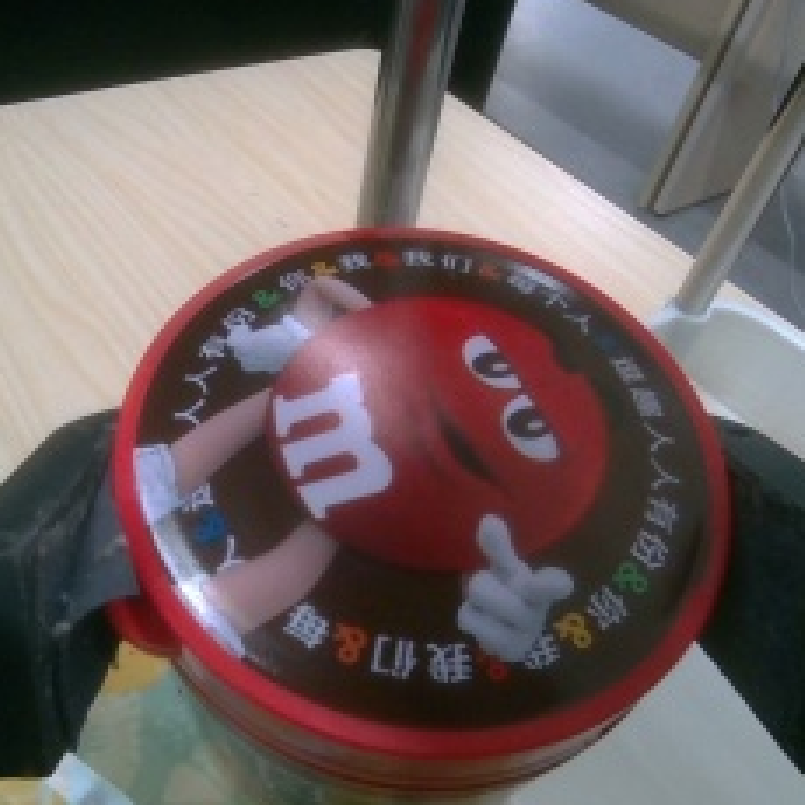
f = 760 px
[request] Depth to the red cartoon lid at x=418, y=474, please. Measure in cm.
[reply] 7.7 centimetres
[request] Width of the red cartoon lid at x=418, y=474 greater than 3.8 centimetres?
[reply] yes
